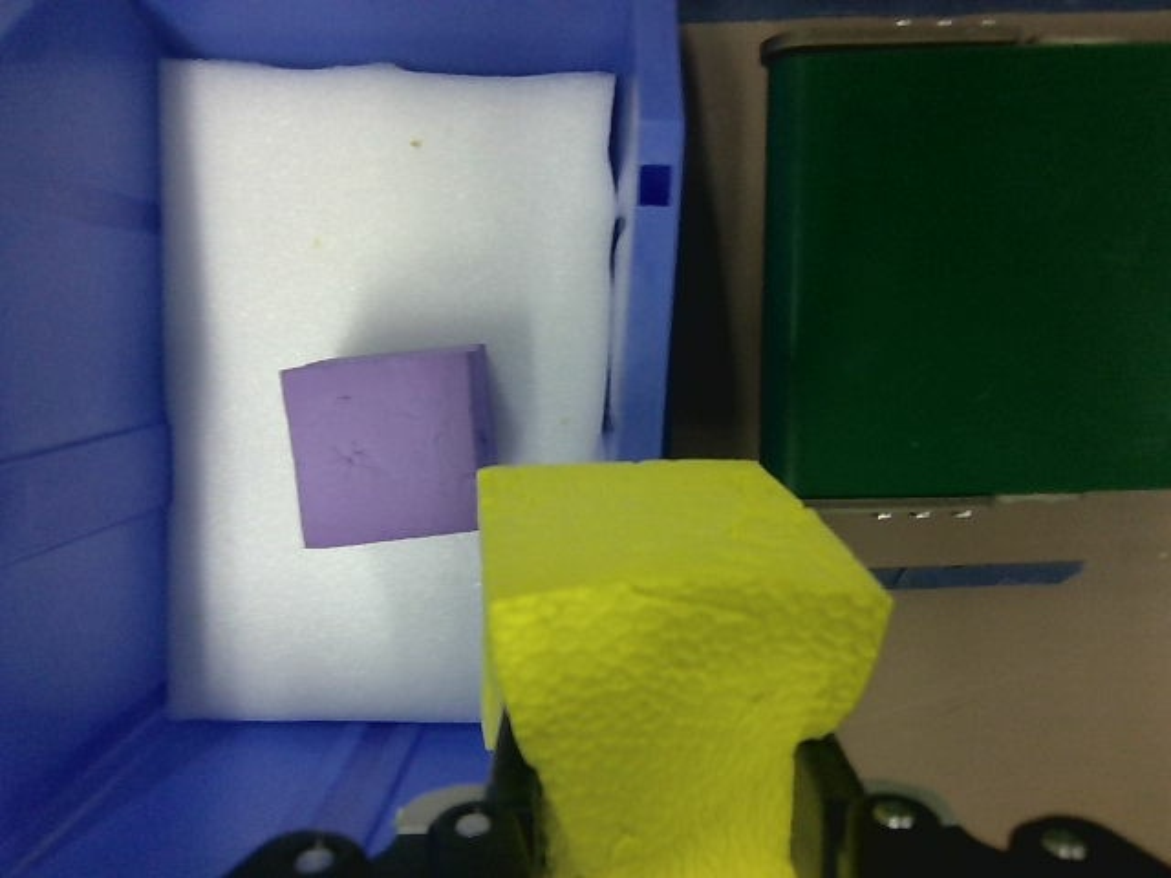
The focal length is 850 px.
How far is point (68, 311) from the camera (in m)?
0.280
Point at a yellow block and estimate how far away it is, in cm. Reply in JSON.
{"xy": [677, 677], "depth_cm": 12.6}
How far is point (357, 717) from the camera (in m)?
0.349
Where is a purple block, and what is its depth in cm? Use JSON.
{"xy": [388, 447], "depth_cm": 28.1}
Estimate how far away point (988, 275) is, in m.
0.287
